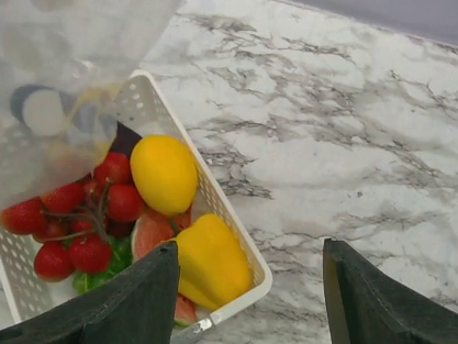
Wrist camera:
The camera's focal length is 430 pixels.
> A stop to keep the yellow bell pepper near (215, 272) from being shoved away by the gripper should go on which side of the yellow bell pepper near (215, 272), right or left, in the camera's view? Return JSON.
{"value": "left"}
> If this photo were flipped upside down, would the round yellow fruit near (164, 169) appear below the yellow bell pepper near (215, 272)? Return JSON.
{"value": "yes"}
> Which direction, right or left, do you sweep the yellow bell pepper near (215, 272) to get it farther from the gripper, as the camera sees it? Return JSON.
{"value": "left"}
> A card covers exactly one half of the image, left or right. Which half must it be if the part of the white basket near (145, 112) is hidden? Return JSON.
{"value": "left"}
